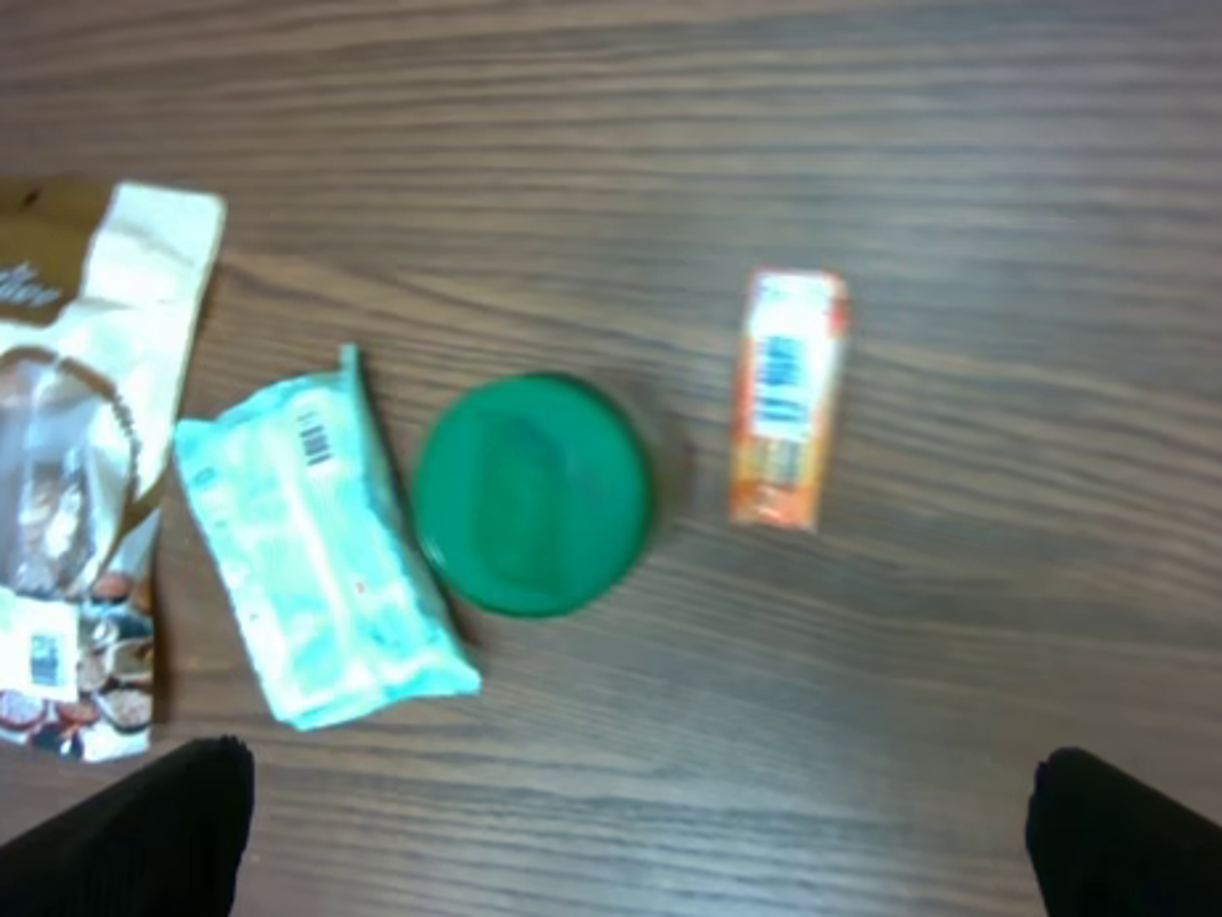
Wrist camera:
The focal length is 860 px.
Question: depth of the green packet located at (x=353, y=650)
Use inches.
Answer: 12.2 in

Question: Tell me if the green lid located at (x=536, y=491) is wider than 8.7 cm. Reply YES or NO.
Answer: NO

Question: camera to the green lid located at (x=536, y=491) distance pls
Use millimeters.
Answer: 226 mm

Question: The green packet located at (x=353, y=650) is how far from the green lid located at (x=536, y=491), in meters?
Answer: 0.128 m

